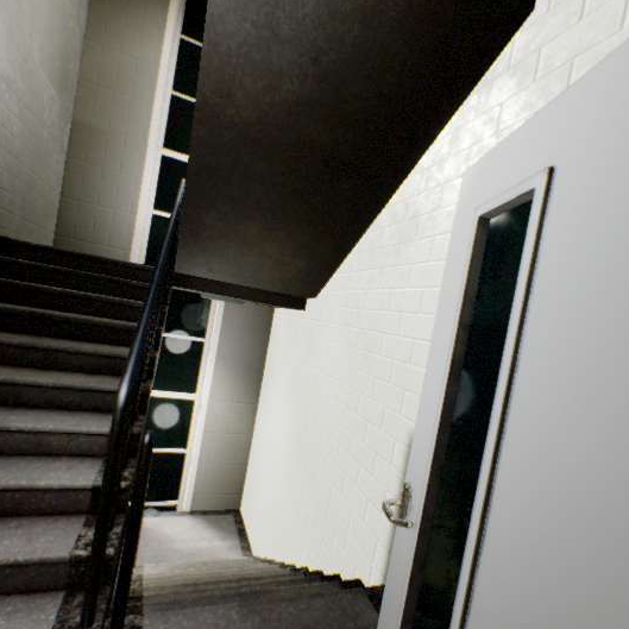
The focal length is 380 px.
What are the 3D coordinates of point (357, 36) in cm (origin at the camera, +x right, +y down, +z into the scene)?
(23, -145, 209)

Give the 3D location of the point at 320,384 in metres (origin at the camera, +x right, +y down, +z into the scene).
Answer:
(0.07, 0.72, 3.80)

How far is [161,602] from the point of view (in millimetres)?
2073

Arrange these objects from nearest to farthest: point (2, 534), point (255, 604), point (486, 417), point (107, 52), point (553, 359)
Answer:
point (553, 359) < point (486, 417) < point (2, 534) < point (255, 604) < point (107, 52)

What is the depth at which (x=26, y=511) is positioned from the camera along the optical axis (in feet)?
6.11

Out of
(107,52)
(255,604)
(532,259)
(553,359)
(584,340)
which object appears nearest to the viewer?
(584,340)

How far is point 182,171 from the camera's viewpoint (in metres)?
5.86

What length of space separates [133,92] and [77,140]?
989 mm

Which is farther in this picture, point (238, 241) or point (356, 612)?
point (238, 241)

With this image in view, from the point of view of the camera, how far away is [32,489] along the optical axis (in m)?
1.84

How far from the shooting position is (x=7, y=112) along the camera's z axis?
11.8 feet

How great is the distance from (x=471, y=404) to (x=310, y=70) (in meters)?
2.10

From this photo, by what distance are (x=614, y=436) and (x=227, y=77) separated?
251cm

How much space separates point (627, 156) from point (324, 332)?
3414mm

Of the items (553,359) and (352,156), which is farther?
(352,156)

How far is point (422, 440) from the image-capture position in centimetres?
117

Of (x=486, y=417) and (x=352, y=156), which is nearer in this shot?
(x=486, y=417)

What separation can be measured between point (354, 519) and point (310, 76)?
2911mm

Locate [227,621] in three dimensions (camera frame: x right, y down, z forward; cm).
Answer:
(-42, 149, 179)

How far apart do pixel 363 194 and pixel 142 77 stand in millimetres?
4265

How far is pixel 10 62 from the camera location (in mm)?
3523

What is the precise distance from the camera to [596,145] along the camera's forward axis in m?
0.67

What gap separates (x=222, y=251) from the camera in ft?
12.0
